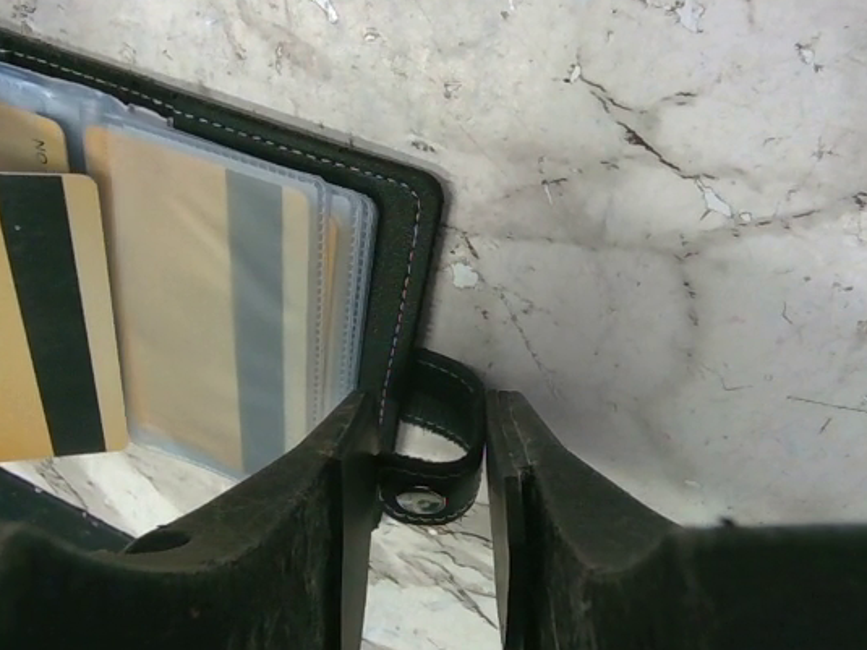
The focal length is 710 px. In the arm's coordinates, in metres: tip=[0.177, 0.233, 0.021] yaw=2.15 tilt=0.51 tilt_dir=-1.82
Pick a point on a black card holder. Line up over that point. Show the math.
Black card holder: pixel (425, 389)
Where the gripper would land: (444, 390)
Gap right in the image ≈ -0.006 m
Gap up in the image ≈ -0.001 m
Image right, in the arm's axes = (cos(yaw), sin(yaw)) = (cos(2.15), sin(2.15)) = (-0.547, 0.837)
Image up, in the arm's axes = (-sin(yaw), cos(yaw)) = (-0.837, -0.547)
Move = gap right · image right + gap up · image up = -0.006 · (-0.547, 0.837) + (-0.001) · (-0.837, -0.547) = (0.004, -0.004) m
Goal = tip + move = (0.177, 0.233) + (0.004, -0.004) = (0.181, 0.229) m
Distance to move = √(0.004² + (-0.004)²) = 0.006 m
Lined up before the move (within 0.02 m)? 0.006 < 0.02, so yes
